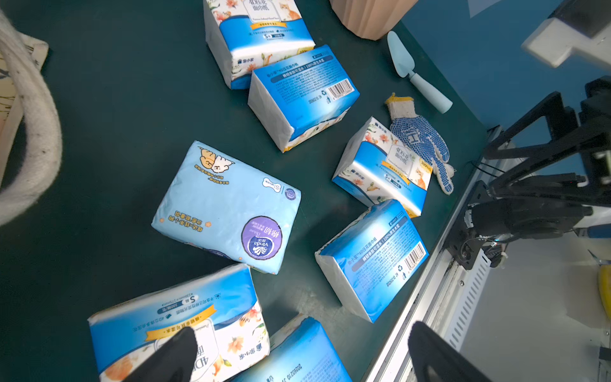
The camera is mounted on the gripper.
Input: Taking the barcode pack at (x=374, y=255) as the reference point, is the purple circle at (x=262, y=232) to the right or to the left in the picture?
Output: left
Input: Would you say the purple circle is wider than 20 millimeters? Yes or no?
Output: yes
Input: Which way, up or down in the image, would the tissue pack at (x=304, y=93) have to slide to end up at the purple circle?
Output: down
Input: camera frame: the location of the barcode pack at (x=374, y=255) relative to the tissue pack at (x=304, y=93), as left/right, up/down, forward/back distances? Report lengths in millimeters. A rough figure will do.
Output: right by 86 millimeters, down by 196 millimeters, back by 19 millimeters
